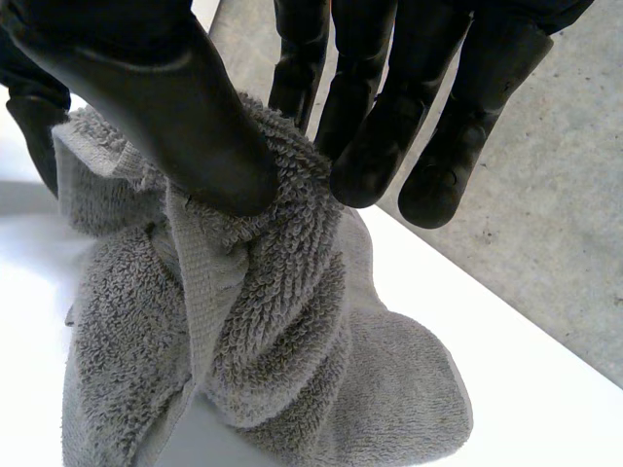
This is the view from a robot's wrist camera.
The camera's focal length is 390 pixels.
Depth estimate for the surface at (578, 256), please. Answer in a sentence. The depth of the surface at (578, 256) is 58.7 centimetres.
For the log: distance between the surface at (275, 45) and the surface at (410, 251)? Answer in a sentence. Between the surface at (275, 45) and the surface at (410, 251), the distance is 54.3 centimetres.
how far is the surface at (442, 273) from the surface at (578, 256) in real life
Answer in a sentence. The segment joining the surface at (578, 256) and the surface at (442, 273) has a length of 20.6 centimetres.
